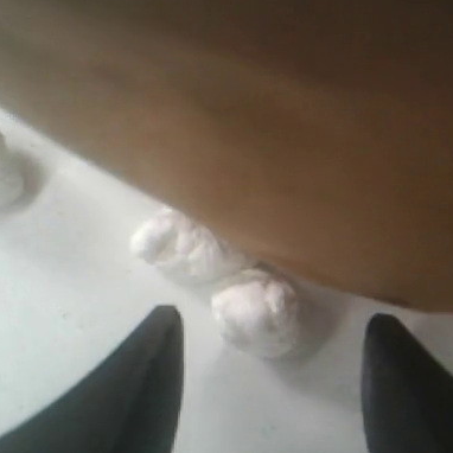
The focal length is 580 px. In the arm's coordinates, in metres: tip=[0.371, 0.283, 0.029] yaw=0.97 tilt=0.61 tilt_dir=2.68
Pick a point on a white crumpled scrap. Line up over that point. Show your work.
White crumpled scrap: at (256, 312)
Where the gripper would land: (276, 351)
Error right in the picture ≈ -0.004 m
Error up in the picture ≈ 0.008 m
Picture right, in the arm's axes = (cos(yaw), sin(yaw)) = (cos(0.97), sin(0.97)) = (0.565, 0.825)
Picture up, in the arm's axes = (-sin(yaw), cos(yaw)) = (-0.825, 0.565)
Move = error right * picture right + error up * picture up = -0.004 * (0.565, 0.825) + 0.008 * (-0.825, 0.565) = (-0.009, 0.001) m
New position = tip + move = (0.371, 0.283) + (-0.009, 0.001) = (0.362, 0.284) m
Distance to move = sqrt((-0.009)^2 + 0.001^2) = 0.009 m
Already lined up (within 0.02 m)? 0.009 < 0.02, so yes
